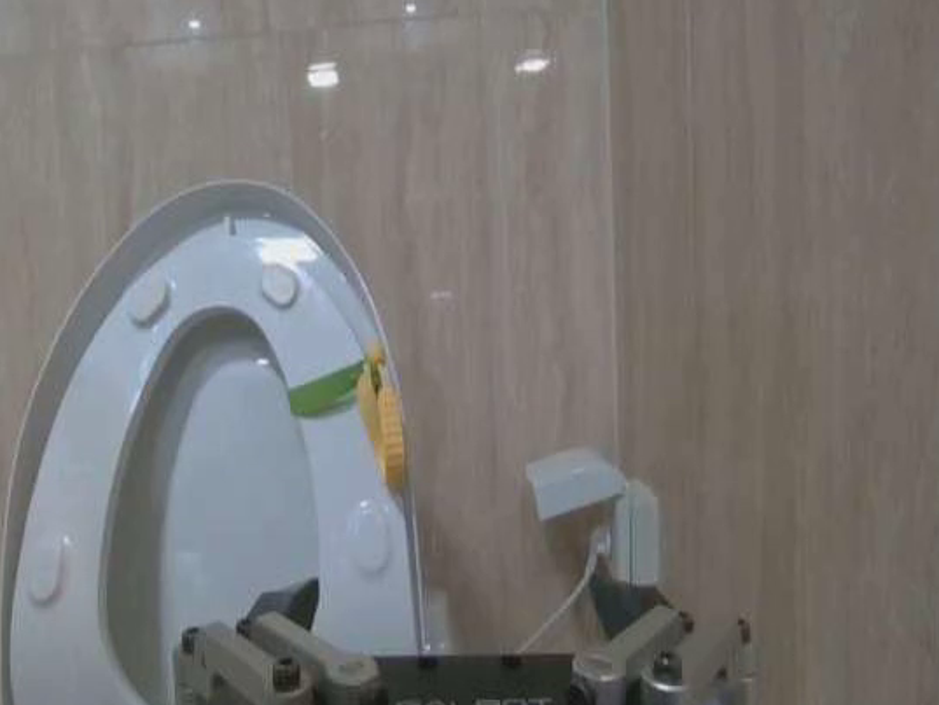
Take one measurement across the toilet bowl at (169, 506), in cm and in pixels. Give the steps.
True size ≈ 38.0 cm
Edges: (7, 506), (411, 506)
Size in the image = 411 - 7 = 404 px
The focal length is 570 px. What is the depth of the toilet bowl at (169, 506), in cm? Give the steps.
Distance from the camera = focal length × true size / size in the image = 570 × 38.0 / 404 = 53.6 cm
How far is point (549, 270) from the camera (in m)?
0.835
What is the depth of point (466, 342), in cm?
84.2
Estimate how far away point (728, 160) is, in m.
0.517
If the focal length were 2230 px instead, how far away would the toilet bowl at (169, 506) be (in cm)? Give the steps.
Distance from the camera = focal length × true size / size in the image = 2230 × 38.0 / 404 = 209.8 cm
